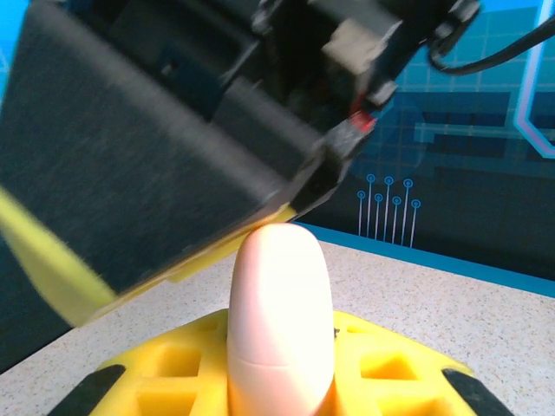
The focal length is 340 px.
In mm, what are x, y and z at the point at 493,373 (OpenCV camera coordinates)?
(258, 199, 398)

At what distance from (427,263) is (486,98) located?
0.297 m

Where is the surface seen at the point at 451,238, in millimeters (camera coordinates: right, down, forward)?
(327, 59, 630)

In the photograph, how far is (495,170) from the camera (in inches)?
21.59

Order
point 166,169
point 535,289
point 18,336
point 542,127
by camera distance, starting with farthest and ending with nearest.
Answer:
point 535,289 → point 542,127 → point 18,336 → point 166,169

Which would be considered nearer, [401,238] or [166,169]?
[166,169]

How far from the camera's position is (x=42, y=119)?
0.060 metres

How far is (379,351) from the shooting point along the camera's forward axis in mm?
68

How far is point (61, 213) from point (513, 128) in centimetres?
62.0

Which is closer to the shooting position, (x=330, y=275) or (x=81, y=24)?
(x=81, y=24)

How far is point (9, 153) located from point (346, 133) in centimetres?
7.3

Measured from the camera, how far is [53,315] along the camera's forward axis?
492 millimetres

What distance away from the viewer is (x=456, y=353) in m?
0.429

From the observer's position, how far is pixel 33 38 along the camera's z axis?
0.198 feet

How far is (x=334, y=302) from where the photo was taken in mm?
534

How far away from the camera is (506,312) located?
48.8 cm

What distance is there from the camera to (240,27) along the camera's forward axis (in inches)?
2.41

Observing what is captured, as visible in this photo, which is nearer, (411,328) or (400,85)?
(411,328)

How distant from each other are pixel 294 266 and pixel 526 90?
0.587 m

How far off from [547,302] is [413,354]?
23.20 inches

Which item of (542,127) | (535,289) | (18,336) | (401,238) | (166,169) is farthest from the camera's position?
(401,238)

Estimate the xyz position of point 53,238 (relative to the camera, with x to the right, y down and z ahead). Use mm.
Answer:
(-40, 6, 60)

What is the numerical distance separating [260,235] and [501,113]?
588mm
